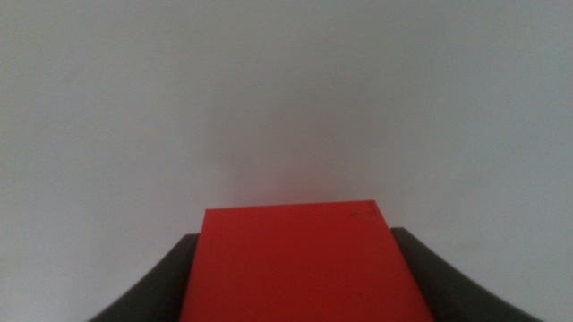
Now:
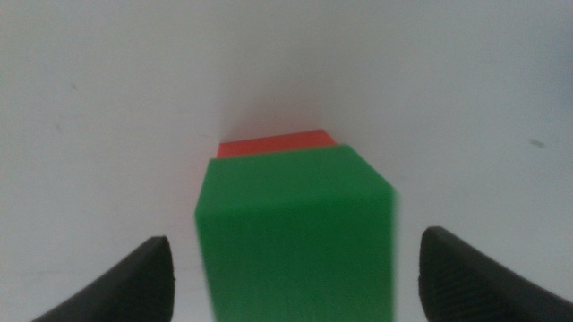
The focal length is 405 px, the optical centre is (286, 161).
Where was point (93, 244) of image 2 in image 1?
[97, 255]
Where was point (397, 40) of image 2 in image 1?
[513, 43]
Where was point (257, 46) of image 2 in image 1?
[338, 29]
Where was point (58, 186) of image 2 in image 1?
[58, 182]
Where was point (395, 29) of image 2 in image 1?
[513, 29]
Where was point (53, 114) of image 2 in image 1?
[59, 89]
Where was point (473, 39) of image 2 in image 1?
out of view
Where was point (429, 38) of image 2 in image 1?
[551, 45]
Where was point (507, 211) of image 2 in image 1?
out of view
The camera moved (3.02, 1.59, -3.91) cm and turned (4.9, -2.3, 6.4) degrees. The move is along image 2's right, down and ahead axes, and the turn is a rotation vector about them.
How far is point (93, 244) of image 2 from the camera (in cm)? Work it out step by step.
Match in image 1: (97, 255)
Lens distortion: small
With the camera's turn undone = (97, 255) rotated by (-4.9, 2.3, -6.4) degrees = (125, 310)
Disparity in y = 310 - 244 = 66 px
Pixels from centre = 310 - 161 = 149 px
Depth = (focal length * move down - pixels from centre * move ahead) / disparity = (405 * 1.59 - 149 * (-3.91)) / 66 = (643.95 - (-582.59)) / 66 = 1226.54 / 66 = 18.6 cm
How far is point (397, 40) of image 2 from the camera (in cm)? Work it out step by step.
Match in image 1: (513, 43)
Lens distortion: small
With the camera's turn undone = (513, 43) rotated by (-4.9, 2.3, -6.4) degrees = (516, 52)
Disparity in x = 516 - 397 = 119 px
Pixels from centre = 516 - 286 = 230 px
Depth = (focal length * move right - pixels from centre * move ahead) / disparity = (405 * 3.02 - 230 * (-3.91)) / 119 = (1223.1 - (-899.3)) / 119 = 2122.4 / 119 = 17.8 cm
